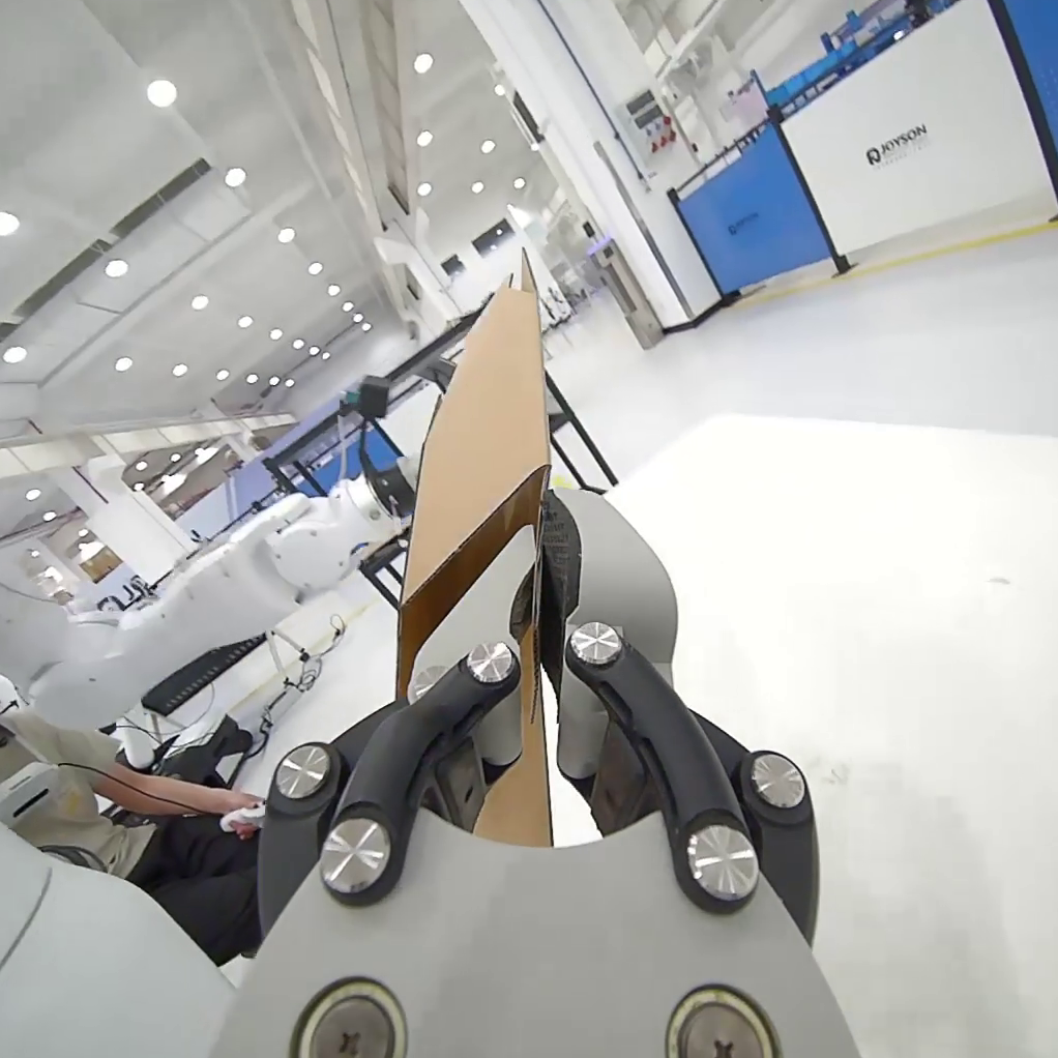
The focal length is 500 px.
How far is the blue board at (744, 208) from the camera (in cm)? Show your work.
Real size ≈ 86.7 cm
Endpoints: (726, 166), (774, 274)
Apparent size = √((774 - 726)² + (274 - 166)²) = 118 px
Depth = focal length × real size / apparent size = 500 × 86.7 / 118 = 367.4 cm
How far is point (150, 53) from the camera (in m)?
2.850
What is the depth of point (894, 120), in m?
2.543
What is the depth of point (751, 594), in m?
0.432
